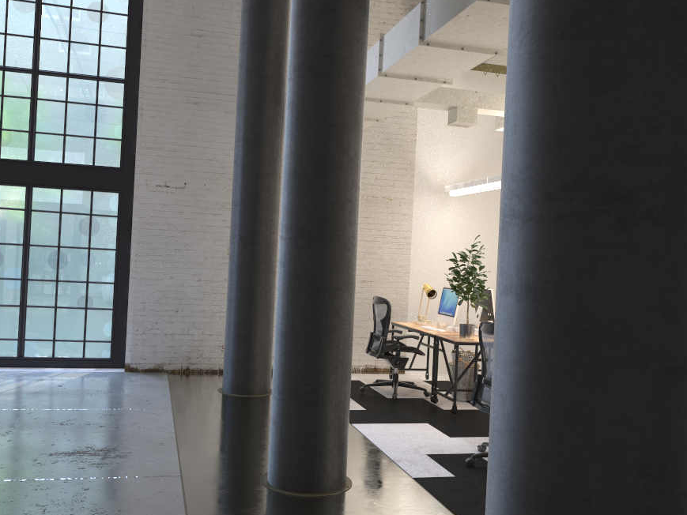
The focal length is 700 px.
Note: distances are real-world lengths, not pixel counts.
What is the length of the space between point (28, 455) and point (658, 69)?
4856 mm

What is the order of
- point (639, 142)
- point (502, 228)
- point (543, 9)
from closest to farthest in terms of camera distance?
point (639, 142) → point (543, 9) → point (502, 228)

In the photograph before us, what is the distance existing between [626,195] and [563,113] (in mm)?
228

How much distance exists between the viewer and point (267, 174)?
7.48 meters

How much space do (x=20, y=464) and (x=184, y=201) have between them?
4457mm

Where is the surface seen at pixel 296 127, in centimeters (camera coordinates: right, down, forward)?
(-31, -84, 453)

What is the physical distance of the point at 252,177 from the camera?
744cm

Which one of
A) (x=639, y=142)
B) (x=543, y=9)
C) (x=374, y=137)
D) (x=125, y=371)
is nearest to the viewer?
(x=639, y=142)

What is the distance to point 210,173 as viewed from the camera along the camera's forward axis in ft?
28.6

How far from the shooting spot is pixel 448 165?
9.56 meters

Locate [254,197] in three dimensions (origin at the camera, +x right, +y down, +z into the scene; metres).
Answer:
(-0.94, -0.64, 7.44)

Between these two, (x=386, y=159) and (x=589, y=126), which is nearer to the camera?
(x=589, y=126)

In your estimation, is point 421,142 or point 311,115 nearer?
point 311,115

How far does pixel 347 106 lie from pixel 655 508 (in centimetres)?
343

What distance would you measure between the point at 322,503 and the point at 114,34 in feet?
22.1

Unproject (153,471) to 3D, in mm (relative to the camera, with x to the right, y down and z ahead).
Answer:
(-1292, 1456, 4745)

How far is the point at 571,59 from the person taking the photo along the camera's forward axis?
155cm

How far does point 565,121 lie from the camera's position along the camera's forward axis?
5.10 ft

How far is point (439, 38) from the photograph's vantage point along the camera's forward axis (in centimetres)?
467

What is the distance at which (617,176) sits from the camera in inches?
59.0

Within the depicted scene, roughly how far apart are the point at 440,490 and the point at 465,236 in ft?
17.7

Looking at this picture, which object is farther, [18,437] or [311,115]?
[18,437]

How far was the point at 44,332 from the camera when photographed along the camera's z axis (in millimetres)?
8517
